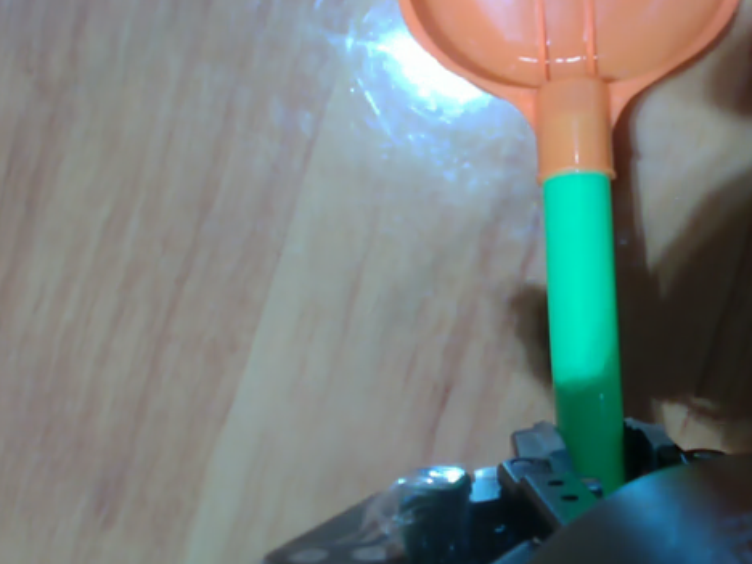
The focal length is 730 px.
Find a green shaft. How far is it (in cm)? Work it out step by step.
Location: (576, 190)
Endpoints: (549, 333), (617, 330)
Span in the image = sqrt((617 - 549)^2 + (333 - 330)^2) = 68 px
Physical span: about 1.7 cm
Distance from the camera = focal length * physical span / span in the image = 730 * 1.7 / 68 = 18.2 cm
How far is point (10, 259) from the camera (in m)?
0.310
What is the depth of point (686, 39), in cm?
20.9
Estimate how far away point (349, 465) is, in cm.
31.5
